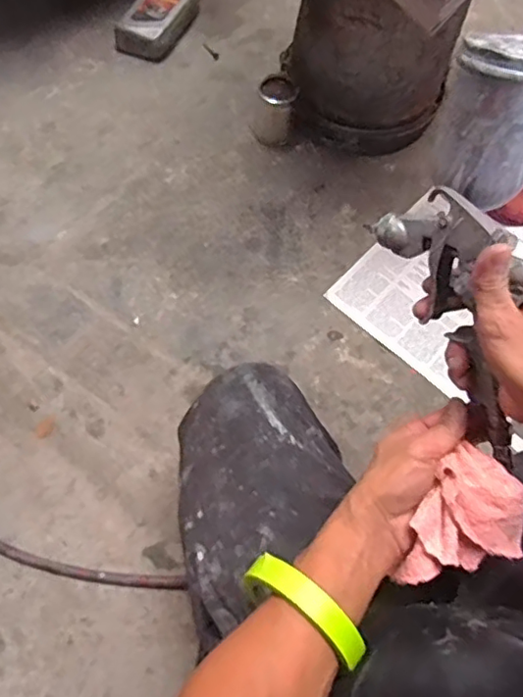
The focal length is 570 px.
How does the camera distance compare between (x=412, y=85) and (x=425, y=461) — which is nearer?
(x=425, y=461)

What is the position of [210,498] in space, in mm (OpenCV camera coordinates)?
(-49, 140, 547)

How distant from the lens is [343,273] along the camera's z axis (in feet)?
3.092

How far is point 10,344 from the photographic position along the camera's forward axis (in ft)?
2.927

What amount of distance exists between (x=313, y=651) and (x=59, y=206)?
2.655ft

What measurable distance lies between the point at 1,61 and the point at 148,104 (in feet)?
1.069

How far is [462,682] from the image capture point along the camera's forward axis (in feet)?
1.090

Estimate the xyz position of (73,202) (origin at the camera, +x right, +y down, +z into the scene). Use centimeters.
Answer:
(-32.6, -25.3, 96.0)

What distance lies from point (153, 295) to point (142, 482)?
28.7 cm

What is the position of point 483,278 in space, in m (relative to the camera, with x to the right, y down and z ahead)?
(0.146, -0.047, 0.382)

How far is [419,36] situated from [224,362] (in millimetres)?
585

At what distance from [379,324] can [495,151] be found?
512 millimetres

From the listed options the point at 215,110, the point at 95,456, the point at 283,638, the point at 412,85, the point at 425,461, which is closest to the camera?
the point at 283,638

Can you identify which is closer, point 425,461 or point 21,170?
point 425,461

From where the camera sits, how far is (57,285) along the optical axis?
906 millimetres

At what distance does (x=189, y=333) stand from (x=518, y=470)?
0.486m

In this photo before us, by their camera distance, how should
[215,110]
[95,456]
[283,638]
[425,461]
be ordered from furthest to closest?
[215,110] → [95,456] → [425,461] → [283,638]

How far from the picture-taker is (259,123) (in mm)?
1054

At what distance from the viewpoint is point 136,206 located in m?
0.971

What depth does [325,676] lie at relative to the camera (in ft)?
1.278

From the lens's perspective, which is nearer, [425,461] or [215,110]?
[425,461]

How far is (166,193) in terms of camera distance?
0.990m

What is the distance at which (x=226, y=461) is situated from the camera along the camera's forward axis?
555 millimetres
